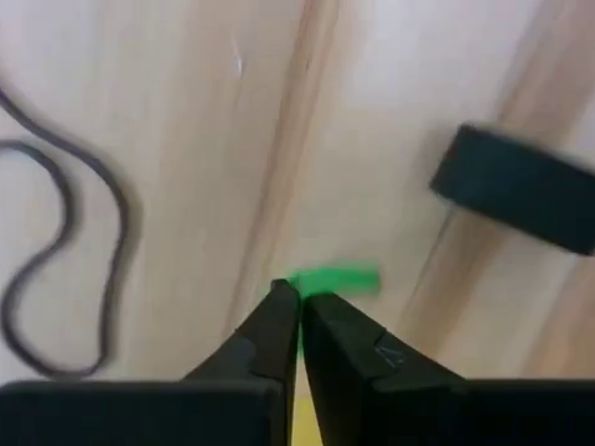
Relative to the short dark block at (529, 188), the point at (63, 377) is further back by 40 mm.
The nearer to the camera, of the point at (290, 331) and the point at (441, 24), is the point at (290, 331).
From where the picture was taken, the point at (190, 91) is about 114 mm away.
The distance between the camera and the point at (257, 141) comes out to 119 mm.
The estimated depth of the point at (177, 188) from the camera is 122 mm.
The point at (315, 247) has a depth from the camera of 131 mm.
The Euclidean distance from the point at (63, 377) to the short dark block at (529, 188) measures 163 mm.
